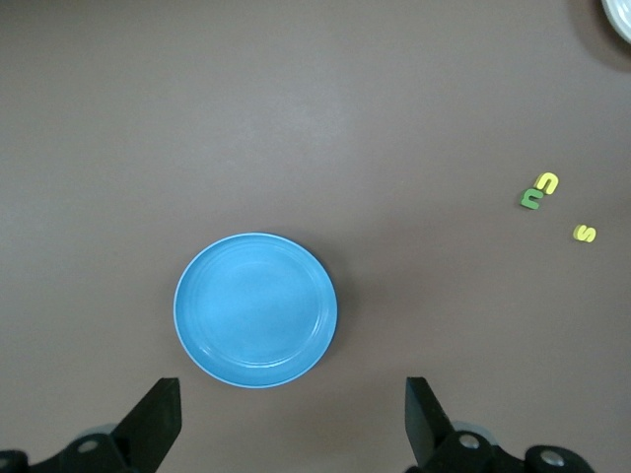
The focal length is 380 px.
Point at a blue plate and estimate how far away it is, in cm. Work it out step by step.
Pixel: (254, 305)
Opposite edges: (174, 310), (336, 310)
Apparent span = 336 - 174 = 162 px
Physical span ≈ 19.8 cm
Distance = focal length · physical span / apparent span = 380 · 19.8 / 162 = 46.4 cm
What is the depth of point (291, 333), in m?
0.487
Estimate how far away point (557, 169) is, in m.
0.482
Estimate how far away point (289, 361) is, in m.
0.488
